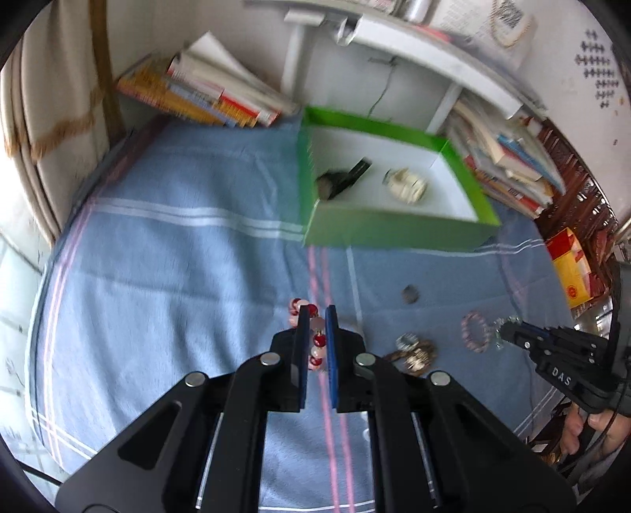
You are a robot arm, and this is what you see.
the surface at (301, 81) depth (from camera) - 17 inches
range the surface at (367, 341) to the surface at (389, 118) - 21 inches
camera-to-surface at (454, 179) distance - 14 inches
